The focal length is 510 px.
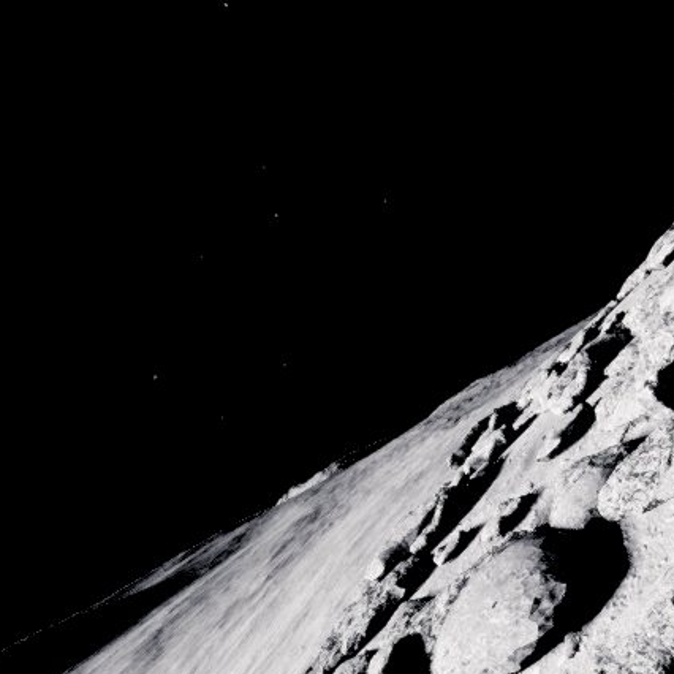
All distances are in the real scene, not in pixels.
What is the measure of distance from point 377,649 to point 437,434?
45930mm

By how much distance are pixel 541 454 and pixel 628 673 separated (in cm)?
358

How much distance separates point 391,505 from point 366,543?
4.80 meters

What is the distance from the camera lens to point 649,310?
3468 millimetres

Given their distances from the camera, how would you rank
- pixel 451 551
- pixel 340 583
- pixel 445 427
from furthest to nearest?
pixel 445 427
pixel 340 583
pixel 451 551

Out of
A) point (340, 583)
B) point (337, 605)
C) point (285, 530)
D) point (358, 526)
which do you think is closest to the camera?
point (337, 605)

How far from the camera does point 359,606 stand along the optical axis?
6.02 m

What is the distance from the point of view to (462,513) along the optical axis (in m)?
6.73

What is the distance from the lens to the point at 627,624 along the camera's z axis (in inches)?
58.9

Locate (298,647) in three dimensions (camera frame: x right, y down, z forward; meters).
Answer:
(-0.82, 6.69, 10.15)

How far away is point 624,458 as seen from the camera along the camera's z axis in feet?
9.68

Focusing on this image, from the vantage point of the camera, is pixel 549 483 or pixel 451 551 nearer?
pixel 549 483

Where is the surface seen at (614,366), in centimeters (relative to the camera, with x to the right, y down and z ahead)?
(286, 32, 497)

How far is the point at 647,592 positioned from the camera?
1523 mm

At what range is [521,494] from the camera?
4.83 m

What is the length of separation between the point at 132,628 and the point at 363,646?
262 ft

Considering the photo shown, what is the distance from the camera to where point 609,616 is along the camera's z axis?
1911mm

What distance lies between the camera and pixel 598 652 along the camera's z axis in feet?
4.99

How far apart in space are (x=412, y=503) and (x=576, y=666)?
13389 millimetres

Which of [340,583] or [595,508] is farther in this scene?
[340,583]

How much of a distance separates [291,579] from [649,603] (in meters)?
27.1

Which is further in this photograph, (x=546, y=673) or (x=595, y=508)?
(x=595, y=508)

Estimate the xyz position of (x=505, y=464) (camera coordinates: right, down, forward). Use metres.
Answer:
(2.44, 1.86, 6.93)
